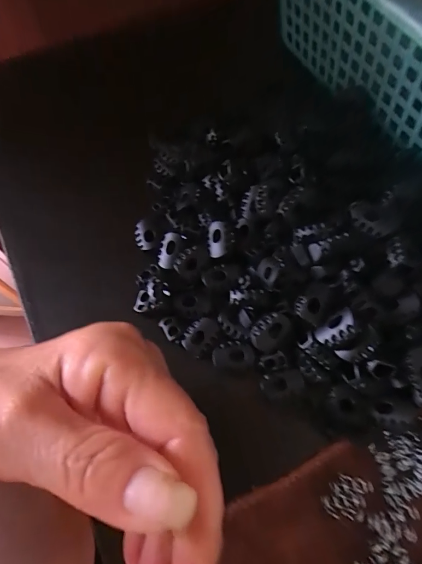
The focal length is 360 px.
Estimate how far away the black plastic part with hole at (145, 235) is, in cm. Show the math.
Endpoints: (144, 219), (144, 251)
Physical span ~ 1.9 cm
Apparent span = 251 - 219 = 32 px
Distance from the camera = focal length * physical span / apparent span = 360 * 1.9 / 32 = 21.4 cm
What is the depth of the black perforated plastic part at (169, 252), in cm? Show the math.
Endpoints: (173, 232), (164, 268)
Physical span ~ 2.2 cm
Apparent span = sqrt((173 - 164)**2 + (268 - 232)**2) = 37 px
Distance from the camera = focal length * physical span / apparent span = 360 * 2.2 / 37 = 21.4 cm
